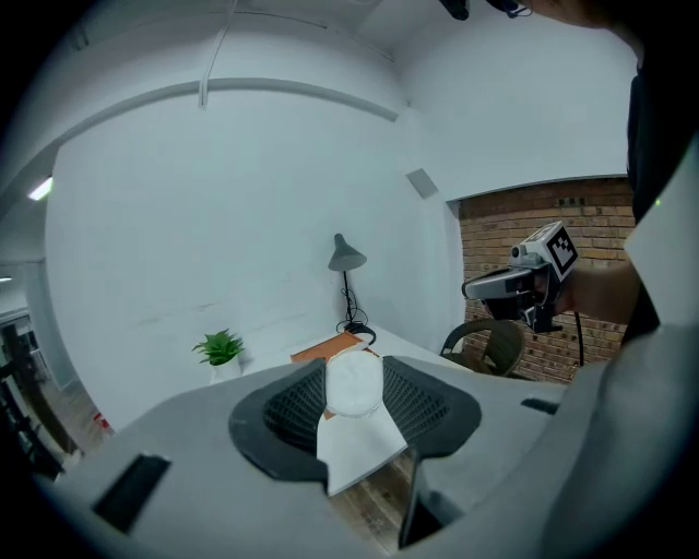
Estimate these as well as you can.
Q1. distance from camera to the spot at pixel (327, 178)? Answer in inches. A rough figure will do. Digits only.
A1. 30

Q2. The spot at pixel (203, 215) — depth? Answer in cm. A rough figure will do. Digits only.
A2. 51

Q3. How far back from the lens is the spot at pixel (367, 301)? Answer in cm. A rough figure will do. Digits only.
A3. 93

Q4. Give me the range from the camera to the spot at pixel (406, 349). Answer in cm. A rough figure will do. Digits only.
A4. 60

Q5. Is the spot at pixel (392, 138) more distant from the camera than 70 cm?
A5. Yes

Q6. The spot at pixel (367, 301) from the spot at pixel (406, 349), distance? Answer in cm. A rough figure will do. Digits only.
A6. 38

